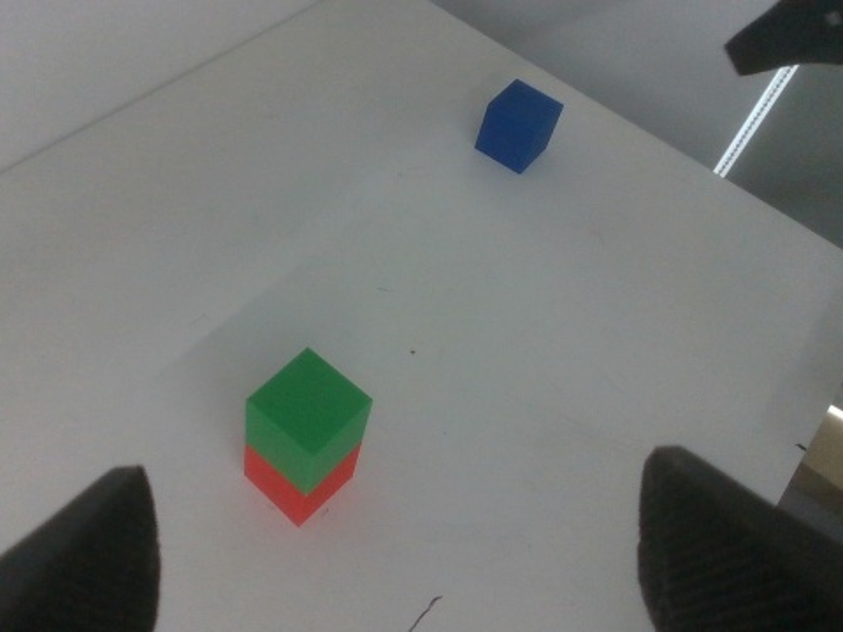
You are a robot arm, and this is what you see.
Distance, the blue cube at (x=522, y=113) to the green cube at (x=308, y=409)?
A. 0.883m B. 0.413m C. 0.194m
B
Depth-wise, the green cube at (x=308, y=409) or the blue cube at (x=522, y=113): which comes first?
A. the green cube B. the blue cube
A
To grasp the blue cube at (x=522, y=113), what opening width is needed?
A. 0.095m B. 0.063m
B
